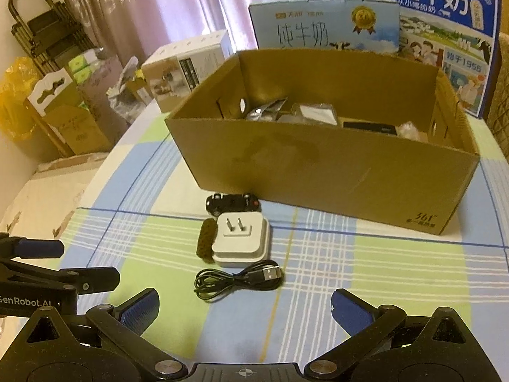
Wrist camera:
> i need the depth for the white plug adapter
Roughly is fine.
I'd say 282mm.
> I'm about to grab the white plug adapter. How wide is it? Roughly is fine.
It measures about 62mm.
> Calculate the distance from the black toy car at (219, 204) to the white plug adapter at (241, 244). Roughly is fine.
Straight line: 69mm.
